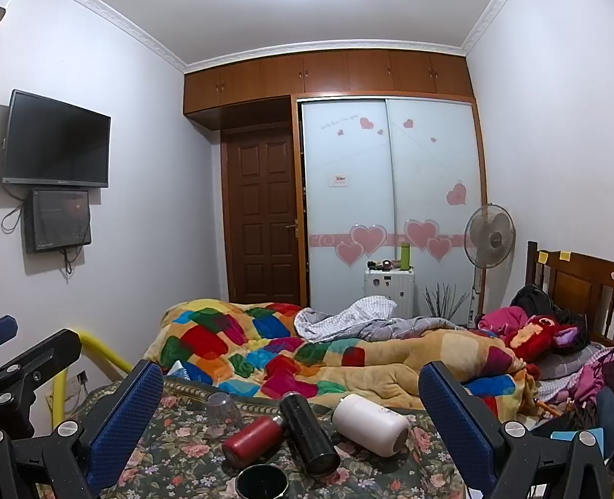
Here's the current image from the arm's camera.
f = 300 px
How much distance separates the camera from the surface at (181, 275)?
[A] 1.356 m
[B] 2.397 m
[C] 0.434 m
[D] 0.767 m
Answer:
B
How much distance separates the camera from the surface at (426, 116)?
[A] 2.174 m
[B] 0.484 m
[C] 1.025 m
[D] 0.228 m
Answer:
A
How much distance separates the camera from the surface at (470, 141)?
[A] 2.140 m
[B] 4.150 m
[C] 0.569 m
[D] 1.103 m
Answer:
A
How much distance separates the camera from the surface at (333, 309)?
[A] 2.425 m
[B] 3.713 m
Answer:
A
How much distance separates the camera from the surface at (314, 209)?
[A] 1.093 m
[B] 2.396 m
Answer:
B
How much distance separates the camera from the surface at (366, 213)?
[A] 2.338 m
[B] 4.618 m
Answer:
A
